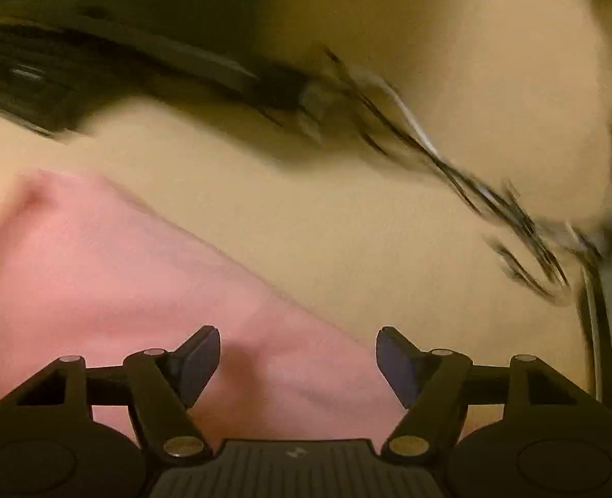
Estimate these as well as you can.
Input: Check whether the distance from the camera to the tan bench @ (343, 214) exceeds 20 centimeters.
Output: Yes.
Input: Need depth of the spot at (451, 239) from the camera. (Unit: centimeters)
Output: 38.4 centimeters.
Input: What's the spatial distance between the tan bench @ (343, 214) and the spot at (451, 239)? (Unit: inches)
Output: 4.7 inches.
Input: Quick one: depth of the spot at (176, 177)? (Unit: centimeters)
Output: 34.6 centimeters.
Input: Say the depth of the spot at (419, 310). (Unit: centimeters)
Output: 30.5 centimeters.
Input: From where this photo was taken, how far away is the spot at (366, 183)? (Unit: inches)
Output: 16.3 inches.
